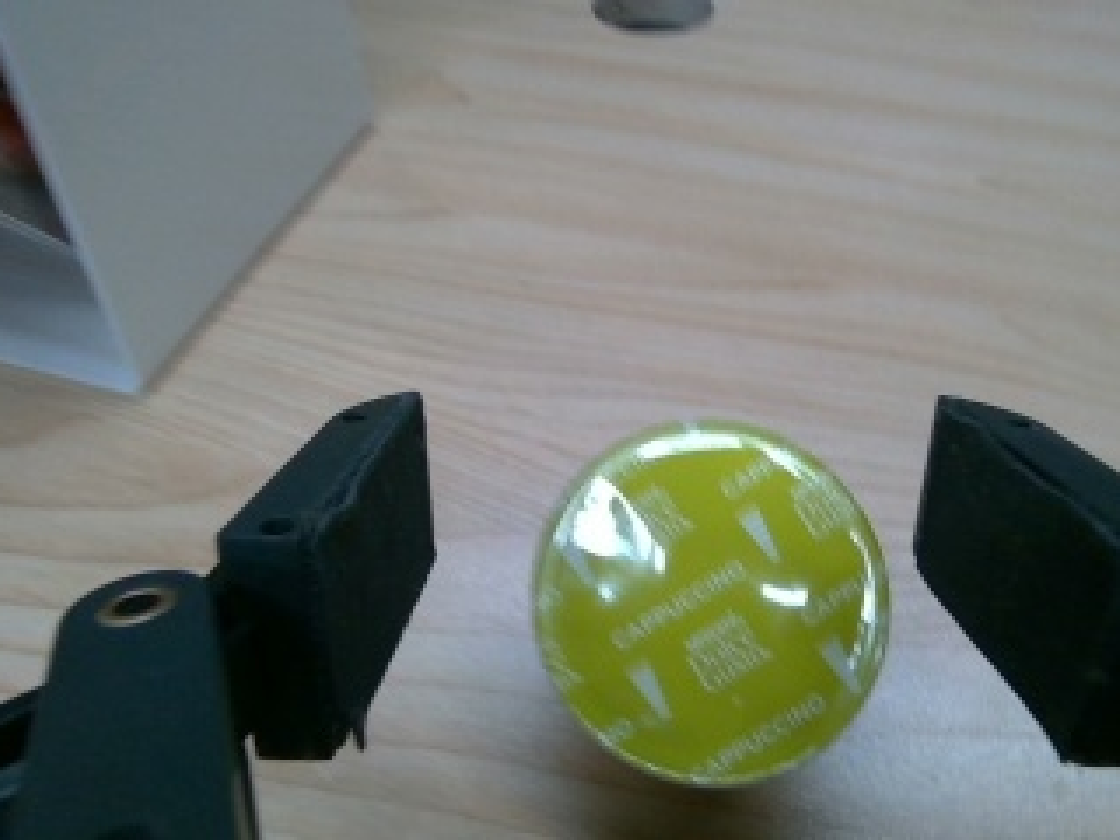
<question>Check whether the width of the yellow-green Dolce Gusto cappuccino capsule is under 10 centimetres. Yes or no?</question>
<answer>Yes.</answer>
<question>From where this photo was taken, how far away is the yellow-green Dolce Gusto cappuccino capsule? Round it.</question>
<answer>11 centimetres.</answer>
